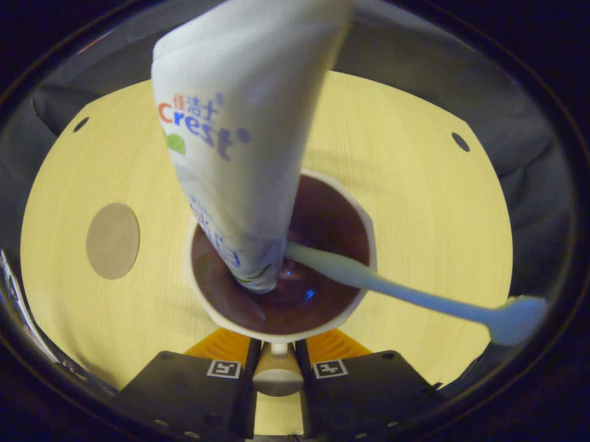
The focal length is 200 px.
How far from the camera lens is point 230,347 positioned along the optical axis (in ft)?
0.258

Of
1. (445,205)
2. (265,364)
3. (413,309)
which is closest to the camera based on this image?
(265,364)

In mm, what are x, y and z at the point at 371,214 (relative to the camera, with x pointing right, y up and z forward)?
(80, 8, 196)

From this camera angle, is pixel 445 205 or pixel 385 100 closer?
pixel 445 205

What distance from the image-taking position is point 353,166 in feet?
0.683

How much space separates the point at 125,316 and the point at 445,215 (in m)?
0.419

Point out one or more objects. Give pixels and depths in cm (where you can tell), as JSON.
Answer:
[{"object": "white toothpaste tube", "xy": [233, 123]}, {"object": "round brown coaster", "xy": [112, 240], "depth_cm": 14.8}, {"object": "pale cup", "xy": [352, 307]}, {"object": "wooden desk", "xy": [404, 183], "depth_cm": 21.2}, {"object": "light blue toothbrush", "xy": [404, 294]}]

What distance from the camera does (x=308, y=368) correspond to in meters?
0.062

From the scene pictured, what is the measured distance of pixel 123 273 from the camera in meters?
0.142

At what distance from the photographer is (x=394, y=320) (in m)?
0.170

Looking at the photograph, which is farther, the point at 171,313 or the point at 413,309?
the point at 413,309

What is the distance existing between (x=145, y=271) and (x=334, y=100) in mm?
344

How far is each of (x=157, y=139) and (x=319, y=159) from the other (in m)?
0.206

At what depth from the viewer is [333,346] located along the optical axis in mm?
81

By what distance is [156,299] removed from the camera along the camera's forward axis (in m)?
0.144

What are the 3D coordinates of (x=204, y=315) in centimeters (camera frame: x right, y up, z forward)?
(-8.2, -10.0, 14.9)

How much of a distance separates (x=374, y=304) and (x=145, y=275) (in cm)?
23.4

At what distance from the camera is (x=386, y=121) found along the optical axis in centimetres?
23.8
